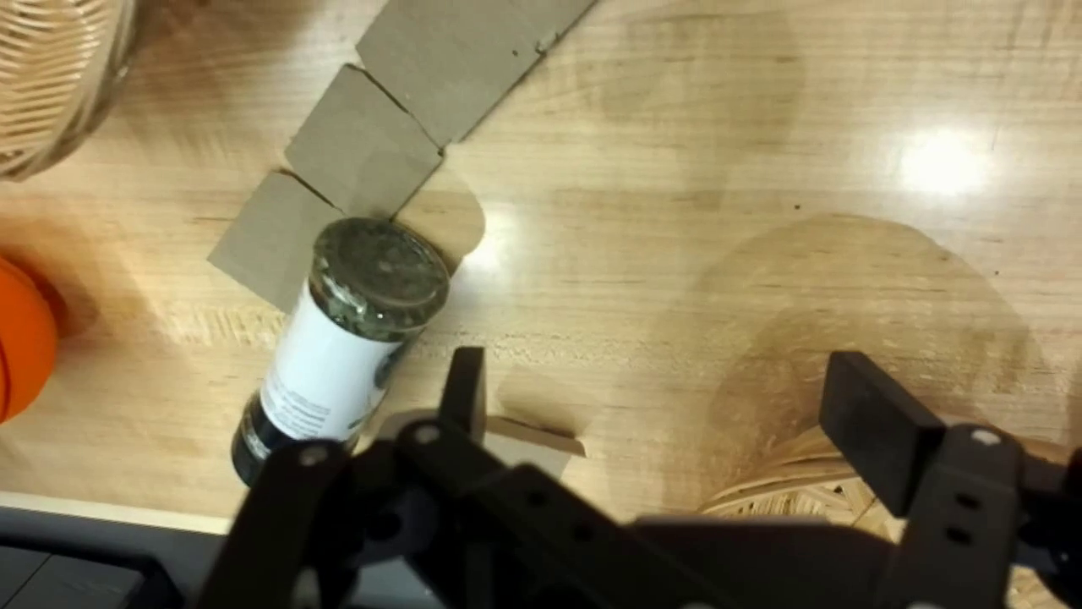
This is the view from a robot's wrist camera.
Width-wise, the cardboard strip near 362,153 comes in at 4.4 centimetres.
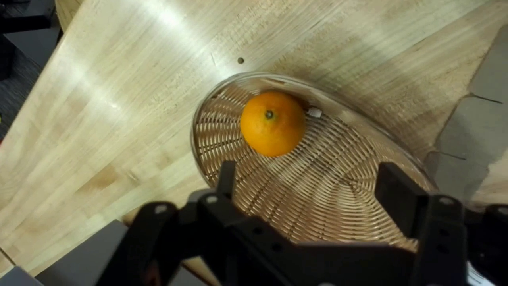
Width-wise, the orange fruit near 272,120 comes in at 5.5 centimetres.
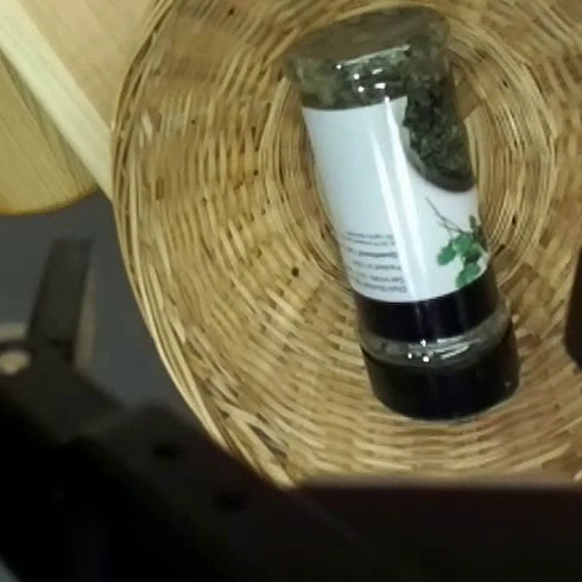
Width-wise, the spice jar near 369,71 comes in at 4.3 centimetres.
